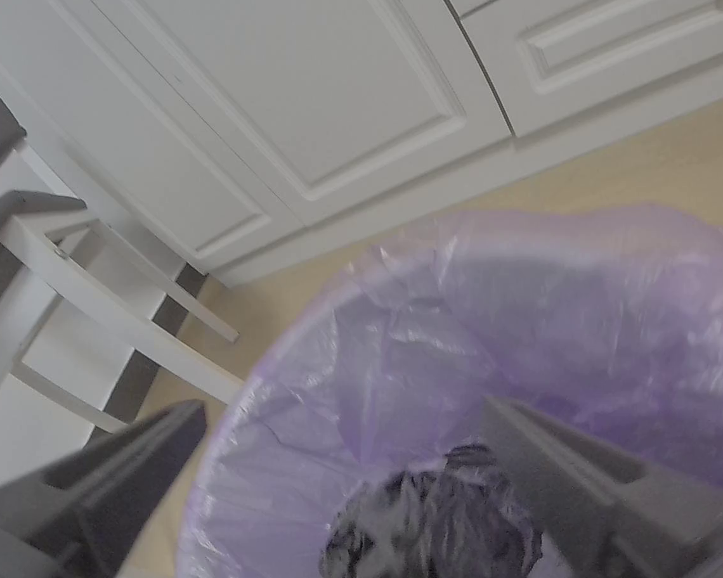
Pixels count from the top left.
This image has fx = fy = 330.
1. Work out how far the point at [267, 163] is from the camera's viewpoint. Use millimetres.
516 millimetres.
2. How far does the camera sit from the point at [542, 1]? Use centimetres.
26.2 centimetres.
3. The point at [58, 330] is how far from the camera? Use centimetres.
63.4 centimetres.
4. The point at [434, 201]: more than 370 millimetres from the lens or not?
Yes.
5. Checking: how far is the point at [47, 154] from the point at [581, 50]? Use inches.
42.3 inches.
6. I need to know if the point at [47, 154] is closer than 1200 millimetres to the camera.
Yes.
